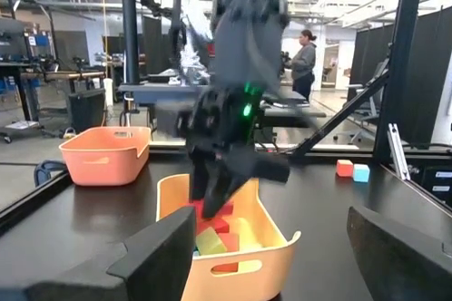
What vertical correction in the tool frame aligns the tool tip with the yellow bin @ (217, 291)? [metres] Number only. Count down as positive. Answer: 0.149
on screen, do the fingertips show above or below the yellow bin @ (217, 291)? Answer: above
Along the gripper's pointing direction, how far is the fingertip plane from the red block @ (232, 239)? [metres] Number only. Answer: 0.235
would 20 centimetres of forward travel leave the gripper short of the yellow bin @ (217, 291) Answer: no
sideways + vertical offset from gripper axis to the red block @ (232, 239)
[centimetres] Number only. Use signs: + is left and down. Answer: 2.9, 16.8
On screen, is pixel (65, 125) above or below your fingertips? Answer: above
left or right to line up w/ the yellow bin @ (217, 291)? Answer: left
